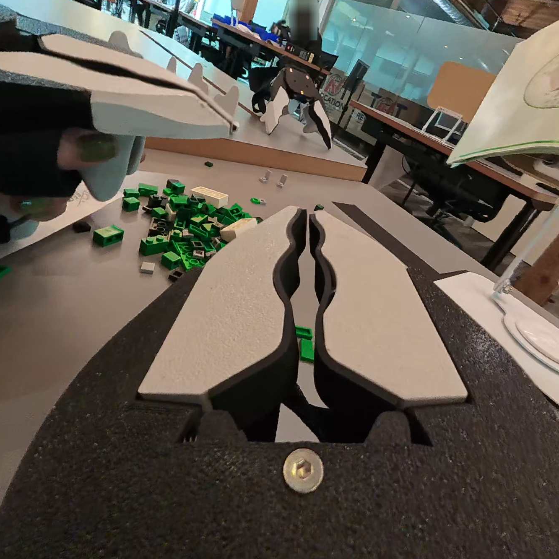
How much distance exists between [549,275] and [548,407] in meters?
2.49

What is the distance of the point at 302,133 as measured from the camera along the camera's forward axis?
0.67 m

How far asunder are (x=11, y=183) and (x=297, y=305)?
18.0cm

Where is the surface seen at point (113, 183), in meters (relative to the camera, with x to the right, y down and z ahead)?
(-0.078, -0.047, 0.163)

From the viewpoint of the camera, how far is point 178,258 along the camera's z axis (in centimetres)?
24.3

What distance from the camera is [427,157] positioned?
168.2 centimetres

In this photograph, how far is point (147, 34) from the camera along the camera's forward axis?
1122 millimetres

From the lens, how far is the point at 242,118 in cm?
57.4

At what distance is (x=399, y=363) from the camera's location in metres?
0.07

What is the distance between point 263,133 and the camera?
544 millimetres

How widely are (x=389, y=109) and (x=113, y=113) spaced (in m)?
5.04

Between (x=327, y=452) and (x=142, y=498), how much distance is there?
2.6 cm

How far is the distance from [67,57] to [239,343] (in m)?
0.15

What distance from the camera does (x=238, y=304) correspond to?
85mm

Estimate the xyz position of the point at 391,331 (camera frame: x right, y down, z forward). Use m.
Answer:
(0.026, 0.011, 0.076)

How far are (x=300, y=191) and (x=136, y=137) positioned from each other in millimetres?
326

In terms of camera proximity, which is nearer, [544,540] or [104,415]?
[544,540]

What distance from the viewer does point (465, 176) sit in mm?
1498

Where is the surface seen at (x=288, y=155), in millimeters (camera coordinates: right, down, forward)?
(15, -197, 507)
